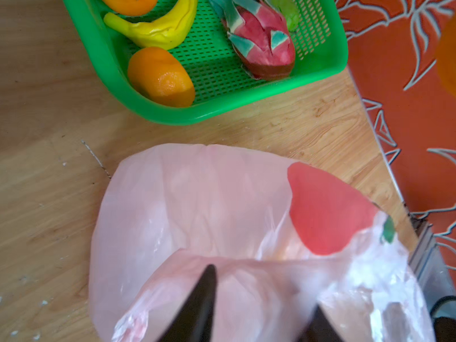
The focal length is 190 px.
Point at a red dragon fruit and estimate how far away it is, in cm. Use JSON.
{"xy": [259, 36], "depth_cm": 27.2}
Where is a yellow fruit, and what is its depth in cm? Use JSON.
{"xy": [158, 76], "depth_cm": 20.5}
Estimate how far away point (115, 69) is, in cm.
16.7
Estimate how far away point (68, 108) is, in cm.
22.2
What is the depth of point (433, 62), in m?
0.437
